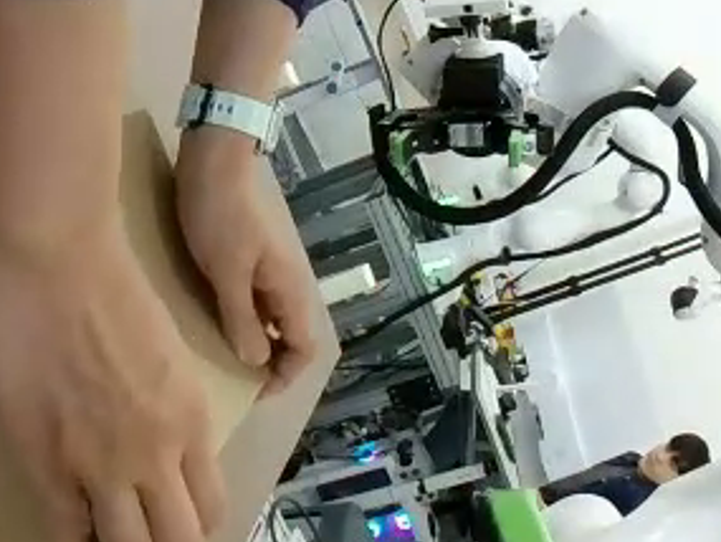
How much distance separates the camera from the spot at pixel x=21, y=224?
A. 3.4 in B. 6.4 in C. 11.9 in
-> C
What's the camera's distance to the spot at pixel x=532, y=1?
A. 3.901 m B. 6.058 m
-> A
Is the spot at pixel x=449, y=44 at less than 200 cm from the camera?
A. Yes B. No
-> A
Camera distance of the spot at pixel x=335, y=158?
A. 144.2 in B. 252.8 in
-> A
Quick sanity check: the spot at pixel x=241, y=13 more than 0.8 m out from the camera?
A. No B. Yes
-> A
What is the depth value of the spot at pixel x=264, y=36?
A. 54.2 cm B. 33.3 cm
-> A
